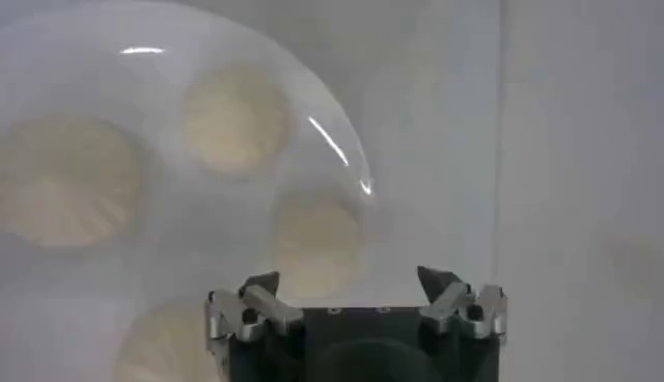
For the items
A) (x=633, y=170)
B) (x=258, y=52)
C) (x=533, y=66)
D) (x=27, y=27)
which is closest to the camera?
(x=27, y=27)

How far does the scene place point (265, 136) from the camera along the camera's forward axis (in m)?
0.288

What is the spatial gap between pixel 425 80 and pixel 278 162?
210 millimetres

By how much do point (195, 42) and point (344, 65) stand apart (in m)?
0.144

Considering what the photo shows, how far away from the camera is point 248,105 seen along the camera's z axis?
280 mm

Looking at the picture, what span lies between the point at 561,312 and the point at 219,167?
0.386 meters

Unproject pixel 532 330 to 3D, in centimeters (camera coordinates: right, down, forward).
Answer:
(23.2, 15.7, 39.2)

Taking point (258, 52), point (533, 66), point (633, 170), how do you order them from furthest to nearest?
1. point (533, 66)
2. point (633, 170)
3. point (258, 52)

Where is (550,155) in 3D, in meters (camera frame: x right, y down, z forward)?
(0.254, -0.048, 0.395)

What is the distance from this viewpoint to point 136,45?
23.8 cm

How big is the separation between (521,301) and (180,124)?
0.419 m

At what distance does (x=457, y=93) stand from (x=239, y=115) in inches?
10.73

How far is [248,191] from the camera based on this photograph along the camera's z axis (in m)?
0.283

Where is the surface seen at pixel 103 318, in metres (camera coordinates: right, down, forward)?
(-0.161, 0.085, 0.232)

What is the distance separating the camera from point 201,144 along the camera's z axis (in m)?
0.266

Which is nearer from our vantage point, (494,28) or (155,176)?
(155,176)

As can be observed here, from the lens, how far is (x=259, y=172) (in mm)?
287

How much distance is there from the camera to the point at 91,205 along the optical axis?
0.749 feet

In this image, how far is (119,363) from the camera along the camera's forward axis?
0.764 feet

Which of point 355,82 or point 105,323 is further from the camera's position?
point 355,82

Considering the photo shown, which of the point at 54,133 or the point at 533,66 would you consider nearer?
the point at 54,133

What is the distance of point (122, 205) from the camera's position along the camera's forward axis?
0.238m

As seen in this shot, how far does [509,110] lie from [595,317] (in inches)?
10.22
